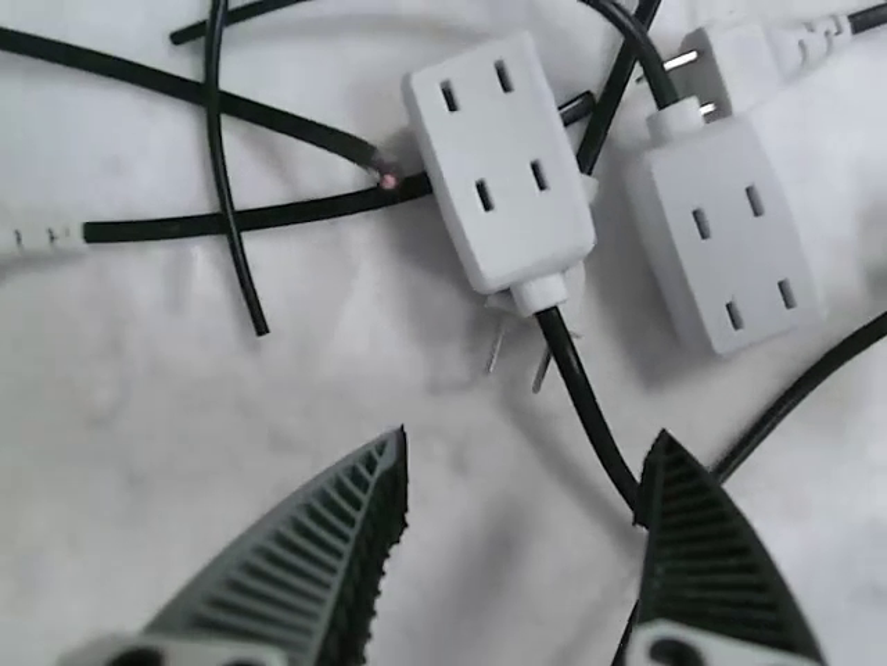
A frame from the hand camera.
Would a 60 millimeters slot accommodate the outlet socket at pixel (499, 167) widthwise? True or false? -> true
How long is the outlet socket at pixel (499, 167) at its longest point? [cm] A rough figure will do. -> 5 centimeters
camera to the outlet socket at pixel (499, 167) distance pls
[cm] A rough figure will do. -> 13 centimeters
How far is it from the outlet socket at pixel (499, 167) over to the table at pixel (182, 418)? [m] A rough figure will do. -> 0.10 meters
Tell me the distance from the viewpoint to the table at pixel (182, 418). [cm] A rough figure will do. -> 16 centimeters
